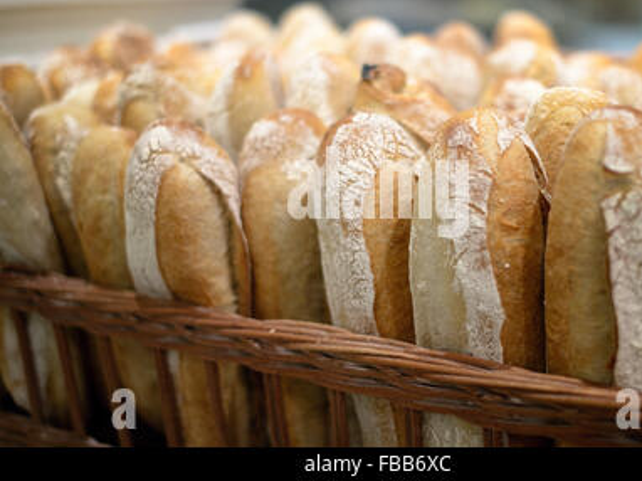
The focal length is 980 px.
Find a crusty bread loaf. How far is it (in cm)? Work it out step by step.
Location: (481, 256)
Edge pixels: (468, 444), (491, 108)
Size in pixels = √((491 - 468)² + (444 - 108)²) = 337 px
True size ≈ 19.2 cm
Distance = focal length · true size / size in pixels = 980 · 19.2 / 337 = 55.8 cm
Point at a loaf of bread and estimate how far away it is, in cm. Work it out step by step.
Location: (286, 248)
Edge pixels: (273, 113), (306, 446)
Size in pixels = √((306 - 273)² + (446 - 113)²) = 335 px
True size ≈ 21.8 cm
Distance = focal length · true size / size in pixels = 980 · 21.8 / 335 = 63.8 cm
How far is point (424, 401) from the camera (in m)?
0.561
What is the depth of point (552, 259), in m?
0.538
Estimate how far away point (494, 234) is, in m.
0.553
